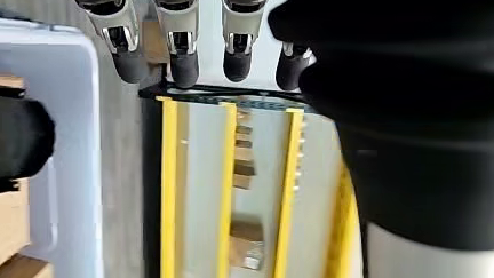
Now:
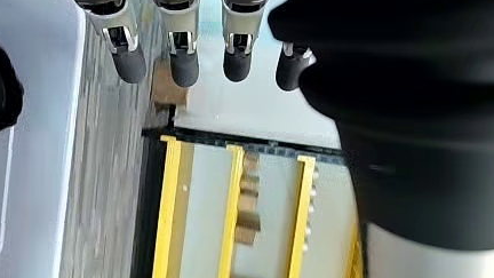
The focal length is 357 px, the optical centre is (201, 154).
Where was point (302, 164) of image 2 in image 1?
[291, 114]
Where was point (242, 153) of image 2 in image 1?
[235, 109]
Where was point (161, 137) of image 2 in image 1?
[157, 97]
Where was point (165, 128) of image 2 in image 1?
[159, 87]
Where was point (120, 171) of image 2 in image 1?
[124, 136]
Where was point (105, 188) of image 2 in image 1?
[113, 154]
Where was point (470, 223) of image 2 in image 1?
on the gripper
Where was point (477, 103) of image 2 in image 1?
on the gripper
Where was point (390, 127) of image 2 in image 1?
on the gripper
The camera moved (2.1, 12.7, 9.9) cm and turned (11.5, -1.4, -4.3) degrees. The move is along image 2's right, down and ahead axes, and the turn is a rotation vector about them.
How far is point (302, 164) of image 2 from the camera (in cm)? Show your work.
Same point in image 1: (291, 114)
Lens distortion: small
With the camera's turn undone = (291, 114) rotated by (-11.5, 1.4, 4.3) degrees = (300, 193)
Disparity in y = 193 - 164 = 29 px
Pixels from centre = 193 - 154 = 39 px
Depth = (focal length * move down - pixels from centre * move ahead) / disparity = (357 * 12.7 - 39 * 9.9) / 29 = (4533.9 - 386.1) / 29 = 4147.8 / 29 = 143.0 cm
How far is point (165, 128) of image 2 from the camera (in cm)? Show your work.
Same point in image 1: (159, 87)
Lens distortion: small
With the camera's turn undone = (159, 87) rotated by (-11.5, 1.4, 4.3) degrees = (171, 157)
Disparity in y = 157 - 128 = 29 px
Pixels from centre = 157 - 154 = 3 px
Depth = (focal length * move down - pixels from centre * move ahead) / disparity = (357 * 12.7 - 3 * 9.9) / 29 = (4533.9 - 29.7) / 29 = 4504.2 / 29 = 155.3 cm
